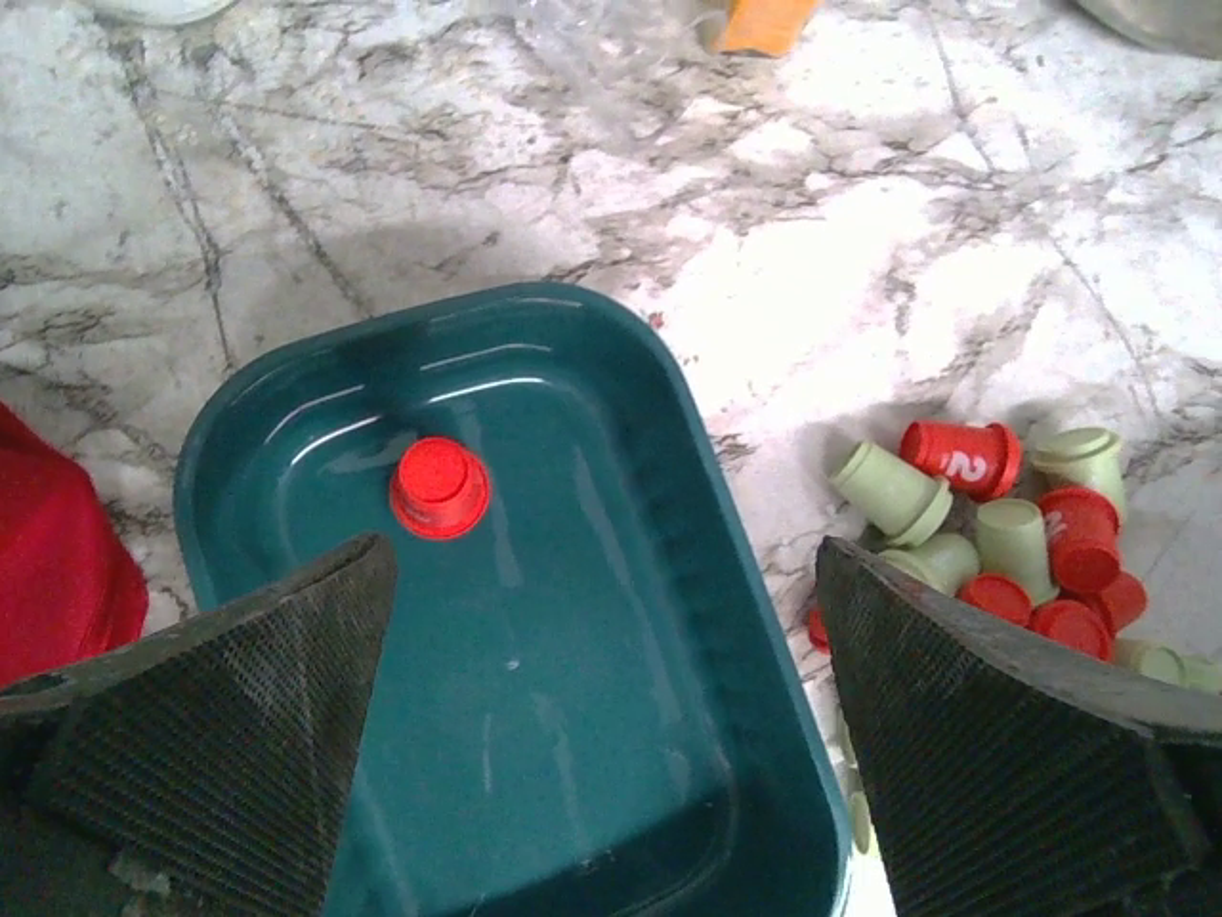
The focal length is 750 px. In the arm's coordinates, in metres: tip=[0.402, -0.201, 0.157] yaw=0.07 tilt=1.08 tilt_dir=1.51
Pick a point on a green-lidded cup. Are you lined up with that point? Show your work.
Green-lidded cup: pixel (905, 501)
Spot straight below the gripper: (505, 576)
Offset right in the image ≈ 0.160 m
Offset up in the image ≈ 0.031 m
Image right, in the arm's axes = (cos(yaw), sin(yaw)) = (cos(0.07), sin(0.07)) = (0.998, 0.070)
Image up, in the arm's axes = (-sin(yaw), cos(yaw)) = (-0.070, 0.998)
Move = offset right × image right + offset up × image up = 0.160 × (0.998, 0.070) + 0.031 × (-0.070, 0.998) = (0.158, 0.042) m
Goal = tip + move = (0.402, -0.201) + (0.158, 0.042) = (0.560, -0.159) m
Length of the move = √(0.158² + 0.042²) = 0.163 m
Lined up (within 0.02 m)? 0.163 ≥ 0.02, so no
